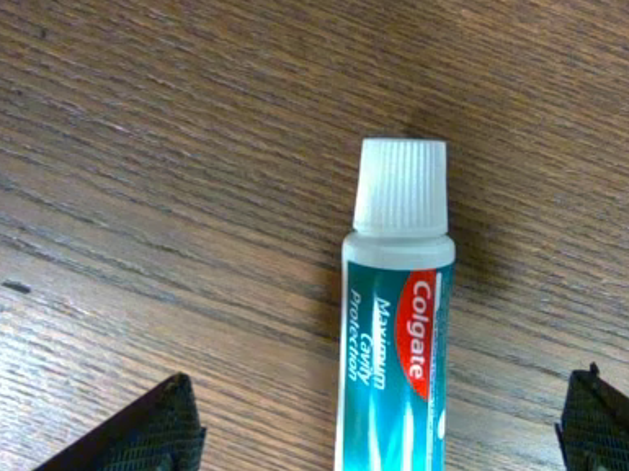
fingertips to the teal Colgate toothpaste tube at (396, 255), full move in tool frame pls 0.1 inches right, then 0.9 inches up, then 0.5 inches forward.
